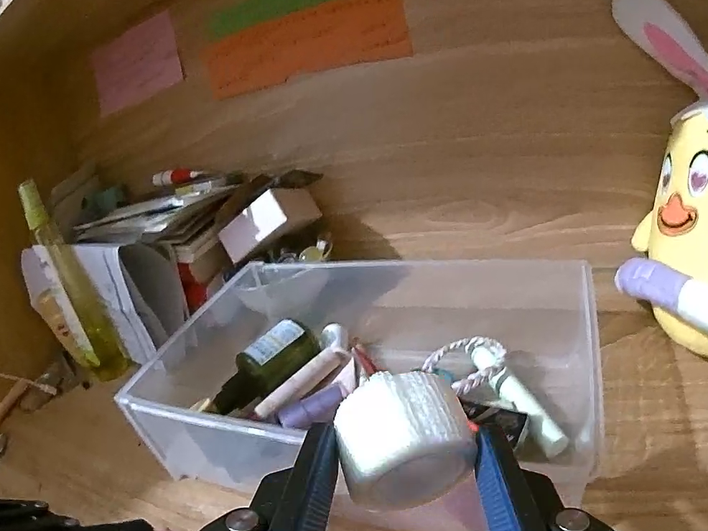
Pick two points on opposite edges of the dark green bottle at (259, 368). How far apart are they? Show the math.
True size ≈ 3.6 cm
Edges: (243, 349), (276, 388)
Size in pixels = √((276 - 243)² + (388 - 349)²) = 51 px
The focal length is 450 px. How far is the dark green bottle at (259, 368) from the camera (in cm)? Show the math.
Depth = focal length · true size / size in pixels = 450 · 3.6 / 51 = 31.8 cm
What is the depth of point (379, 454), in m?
0.106
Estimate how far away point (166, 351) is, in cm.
26.2
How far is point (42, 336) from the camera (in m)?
0.427
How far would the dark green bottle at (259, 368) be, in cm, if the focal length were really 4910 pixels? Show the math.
Depth = focal length · true size / size in pixels = 4910 · 3.6 / 51 = 346.6 cm
